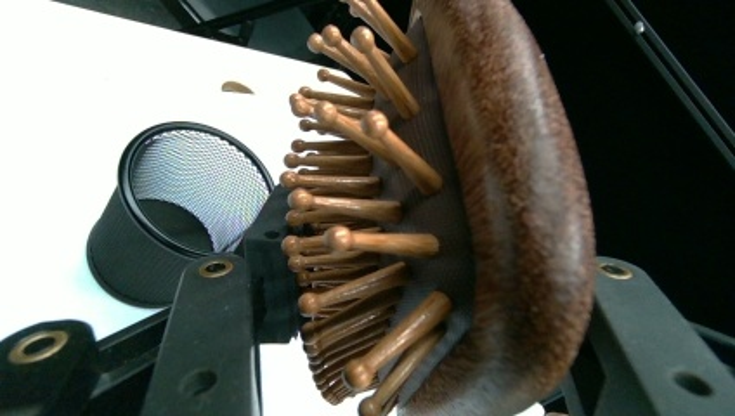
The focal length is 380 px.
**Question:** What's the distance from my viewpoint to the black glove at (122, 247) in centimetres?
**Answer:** Not in view

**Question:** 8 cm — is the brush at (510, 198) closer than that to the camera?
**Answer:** Yep

